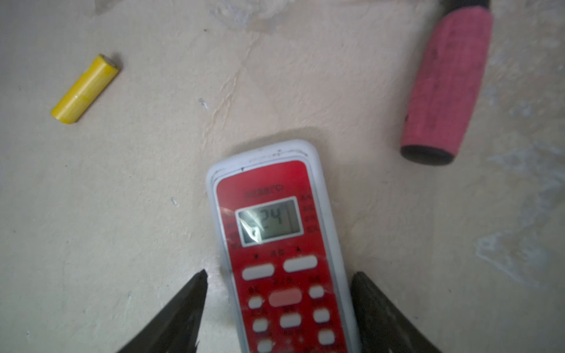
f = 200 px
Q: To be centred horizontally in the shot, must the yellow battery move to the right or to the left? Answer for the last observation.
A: right
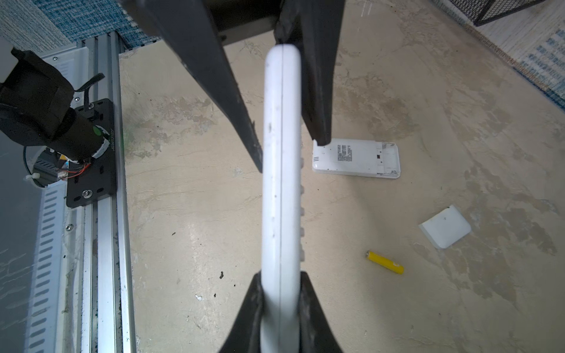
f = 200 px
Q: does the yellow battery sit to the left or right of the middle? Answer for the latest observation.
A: right
